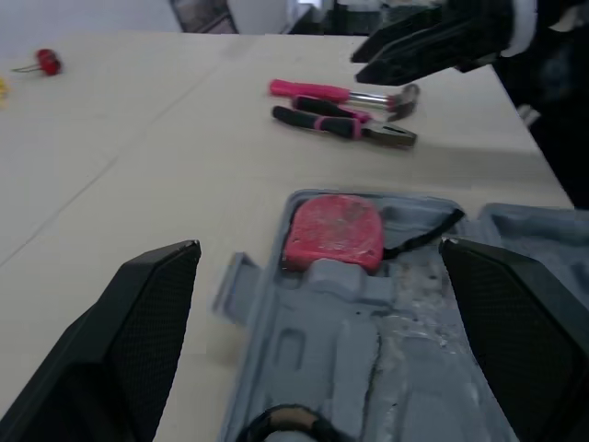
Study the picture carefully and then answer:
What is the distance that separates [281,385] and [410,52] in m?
0.225

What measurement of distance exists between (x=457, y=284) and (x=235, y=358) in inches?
5.03

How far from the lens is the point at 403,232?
0.806ft

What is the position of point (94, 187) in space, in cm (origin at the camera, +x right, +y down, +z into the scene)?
(-17.1, -3.1, 31.1)

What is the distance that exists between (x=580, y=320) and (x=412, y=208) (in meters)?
0.199

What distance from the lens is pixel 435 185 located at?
0.967ft

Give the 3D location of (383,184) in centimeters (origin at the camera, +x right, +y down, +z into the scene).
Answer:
(7.4, -3.1, 29.8)

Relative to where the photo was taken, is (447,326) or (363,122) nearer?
(447,326)

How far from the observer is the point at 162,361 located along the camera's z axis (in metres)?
0.075

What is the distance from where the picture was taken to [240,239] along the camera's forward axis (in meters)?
0.252

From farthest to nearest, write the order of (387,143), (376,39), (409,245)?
(387,143)
(376,39)
(409,245)

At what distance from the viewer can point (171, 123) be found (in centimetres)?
39.7

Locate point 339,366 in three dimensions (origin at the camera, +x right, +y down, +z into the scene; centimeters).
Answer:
(2.2, 6.9, 17.5)

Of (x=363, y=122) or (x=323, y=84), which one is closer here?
(x=363, y=122)

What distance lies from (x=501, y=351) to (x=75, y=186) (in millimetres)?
339

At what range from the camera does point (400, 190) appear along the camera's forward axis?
0.956 feet

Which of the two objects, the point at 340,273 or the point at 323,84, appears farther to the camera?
the point at 323,84

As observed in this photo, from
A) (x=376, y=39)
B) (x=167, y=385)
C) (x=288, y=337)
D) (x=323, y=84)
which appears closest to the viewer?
(x=167, y=385)

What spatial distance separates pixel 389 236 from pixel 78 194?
25.5 centimetres

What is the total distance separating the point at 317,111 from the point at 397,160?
0.124 meters

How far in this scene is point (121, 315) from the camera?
6.3 cm

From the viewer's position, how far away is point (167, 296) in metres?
0.078

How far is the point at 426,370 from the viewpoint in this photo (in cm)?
17.3
